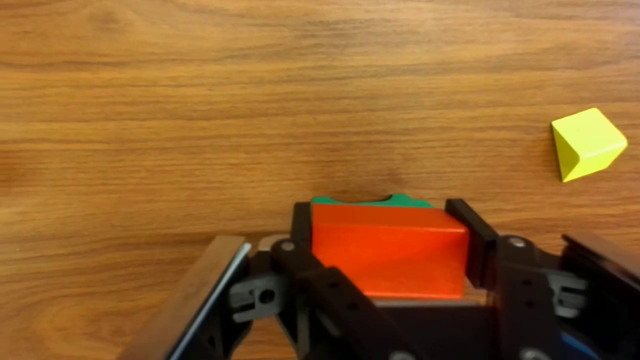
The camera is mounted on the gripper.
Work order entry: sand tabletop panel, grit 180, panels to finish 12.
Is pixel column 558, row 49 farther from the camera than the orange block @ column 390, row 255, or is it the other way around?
Farther: pixel column 558, row 49
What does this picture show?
A black robotic gripper holds an orange block above a wood-grain surface, with something green partly hidden behind it and a yellow block off to the right.
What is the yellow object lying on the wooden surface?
A small toy block
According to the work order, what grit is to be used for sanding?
180 grit
